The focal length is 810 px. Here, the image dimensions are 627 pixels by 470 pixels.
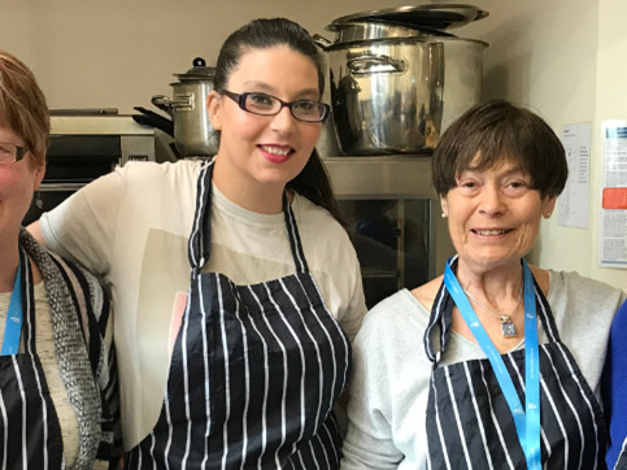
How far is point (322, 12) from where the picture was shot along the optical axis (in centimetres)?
289

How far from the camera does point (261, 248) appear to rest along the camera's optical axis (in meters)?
1.46

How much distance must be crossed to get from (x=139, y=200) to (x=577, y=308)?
79cm

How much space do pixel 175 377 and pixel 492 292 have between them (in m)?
0.56

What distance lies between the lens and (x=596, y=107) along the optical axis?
72.1 inches

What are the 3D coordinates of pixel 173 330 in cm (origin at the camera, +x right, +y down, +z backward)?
(-23, 16, -136)

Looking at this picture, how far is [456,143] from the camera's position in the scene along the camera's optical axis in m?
1.37

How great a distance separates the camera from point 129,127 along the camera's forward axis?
220cm

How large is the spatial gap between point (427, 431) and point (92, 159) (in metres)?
1.30

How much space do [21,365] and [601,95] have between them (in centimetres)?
135

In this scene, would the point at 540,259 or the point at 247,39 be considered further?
the point at 540,259

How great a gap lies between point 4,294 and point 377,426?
24.9 inches

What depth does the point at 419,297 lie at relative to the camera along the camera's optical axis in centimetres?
143

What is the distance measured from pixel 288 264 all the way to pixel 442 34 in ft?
2.84

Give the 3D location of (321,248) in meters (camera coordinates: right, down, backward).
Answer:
(0.02, 0.03, -1.52)

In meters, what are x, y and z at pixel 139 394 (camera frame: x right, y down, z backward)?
(-0.29, 0.26, -1.35)

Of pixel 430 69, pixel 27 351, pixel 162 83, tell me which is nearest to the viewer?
pixel 27 351

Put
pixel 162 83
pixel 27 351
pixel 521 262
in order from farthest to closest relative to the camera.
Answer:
pixel 162 83, pixel 521 262, pixel 27 351

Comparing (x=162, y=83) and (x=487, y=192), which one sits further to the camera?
(x=162, y=83)

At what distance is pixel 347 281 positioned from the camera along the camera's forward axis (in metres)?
1.52

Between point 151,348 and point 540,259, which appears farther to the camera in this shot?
point 540,259

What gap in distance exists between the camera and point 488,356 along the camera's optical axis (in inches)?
52.3

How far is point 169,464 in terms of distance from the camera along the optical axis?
1.34 metres
